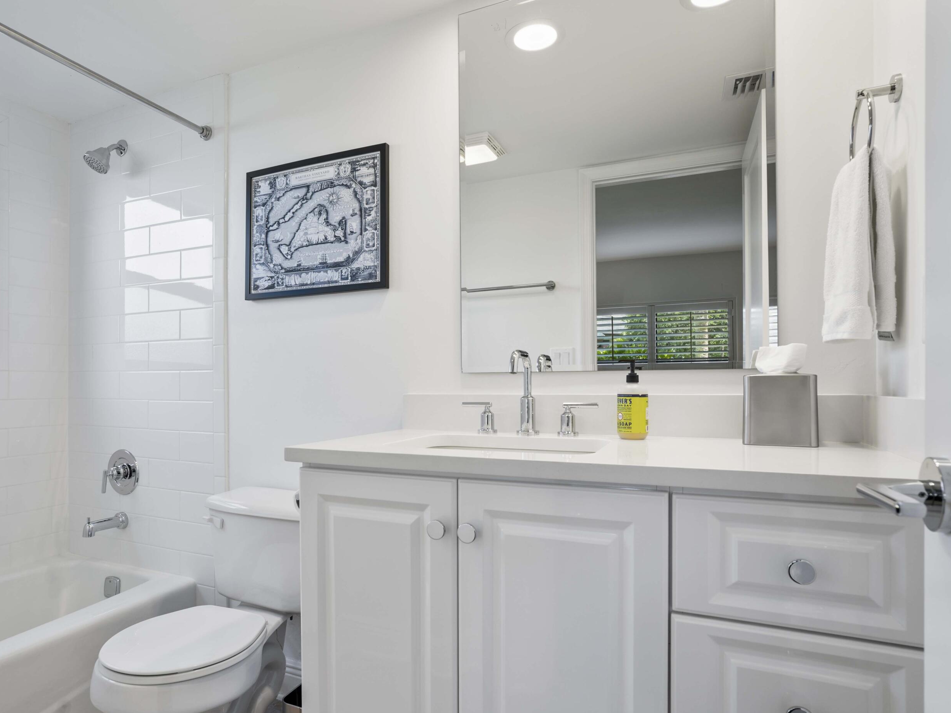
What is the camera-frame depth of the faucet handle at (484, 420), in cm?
150.3
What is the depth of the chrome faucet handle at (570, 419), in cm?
139.2
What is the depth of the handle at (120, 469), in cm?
219.6
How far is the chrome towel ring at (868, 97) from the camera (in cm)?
109.7
